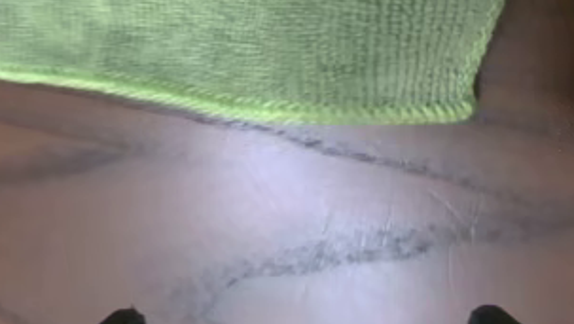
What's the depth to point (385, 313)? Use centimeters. 15.7 cm
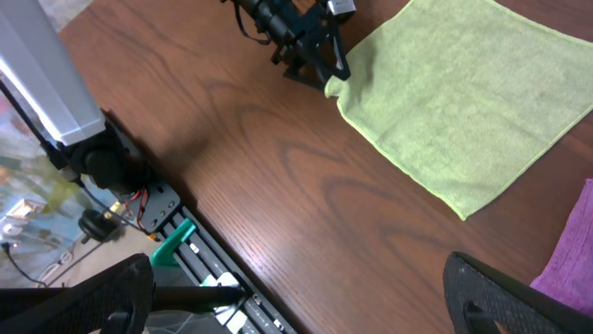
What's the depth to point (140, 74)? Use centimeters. 61.4 cm
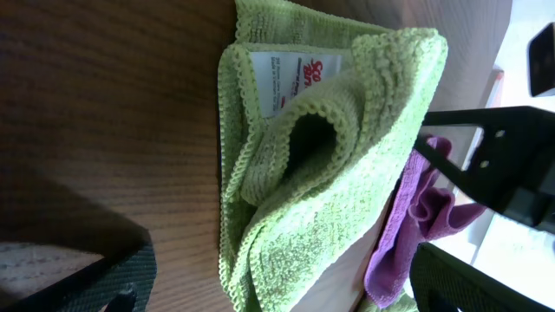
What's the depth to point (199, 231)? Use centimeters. 11.3 cm
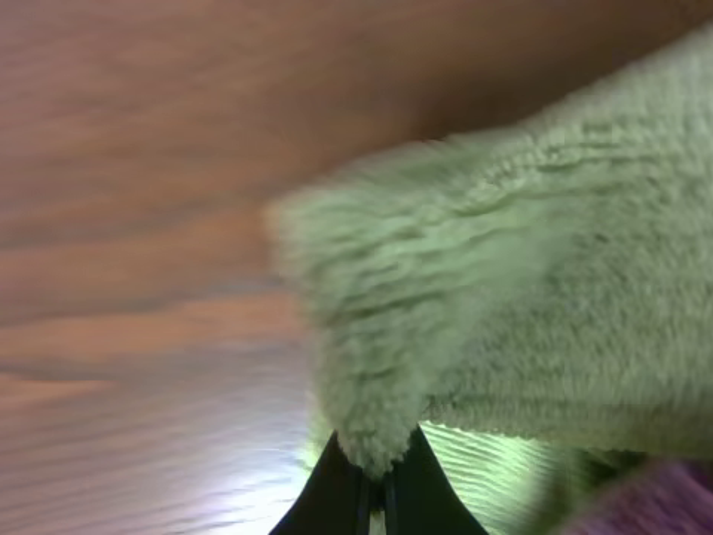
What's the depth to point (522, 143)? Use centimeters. 14.0 cm
